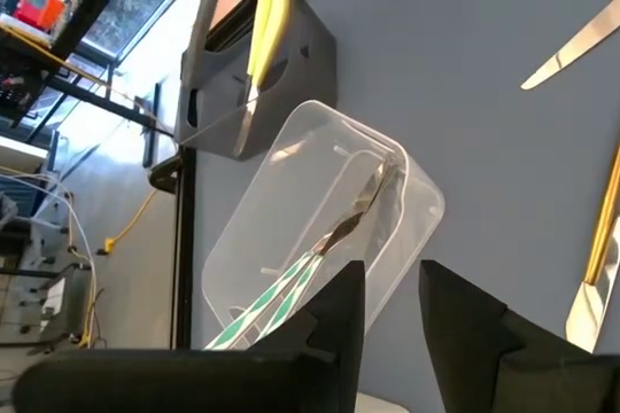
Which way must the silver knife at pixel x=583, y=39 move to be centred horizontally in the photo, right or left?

left

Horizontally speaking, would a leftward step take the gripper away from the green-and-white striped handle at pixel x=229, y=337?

no

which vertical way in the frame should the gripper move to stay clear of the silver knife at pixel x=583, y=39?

down

